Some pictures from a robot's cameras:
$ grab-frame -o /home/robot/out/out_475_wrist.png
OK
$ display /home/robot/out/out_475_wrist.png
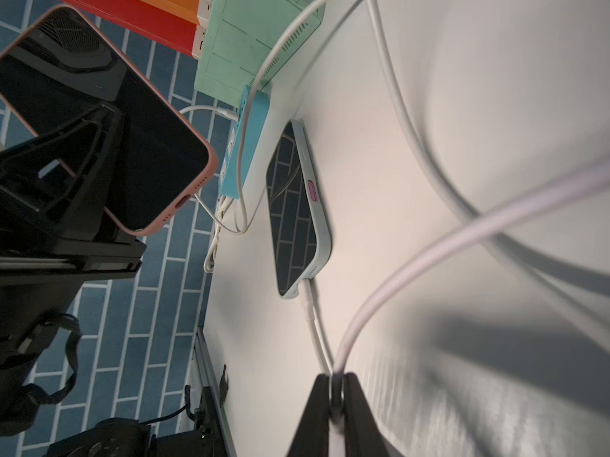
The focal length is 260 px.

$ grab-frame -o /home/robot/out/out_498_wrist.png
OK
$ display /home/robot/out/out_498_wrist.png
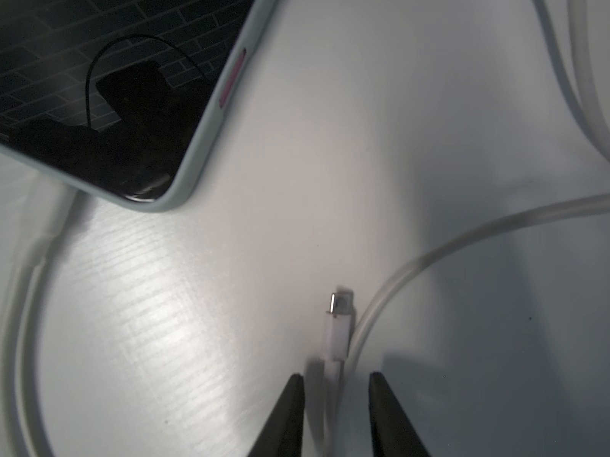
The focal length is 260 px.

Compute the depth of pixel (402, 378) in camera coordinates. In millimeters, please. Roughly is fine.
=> Estimated at 104 millimeters.
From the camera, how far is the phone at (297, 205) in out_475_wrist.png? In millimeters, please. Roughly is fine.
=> Looks like 203 millimeters.
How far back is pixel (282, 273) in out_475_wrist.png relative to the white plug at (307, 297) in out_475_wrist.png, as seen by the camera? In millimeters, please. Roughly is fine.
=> That's about 37 millimeters.
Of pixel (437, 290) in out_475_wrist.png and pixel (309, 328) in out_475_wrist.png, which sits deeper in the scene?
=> It's pixel (309, 328) in out_475_wrist.png.
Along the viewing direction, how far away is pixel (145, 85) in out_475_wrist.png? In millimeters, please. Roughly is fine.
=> Pixel (145, 85) in out_475_wrist.png sits about 174 millimeters away.
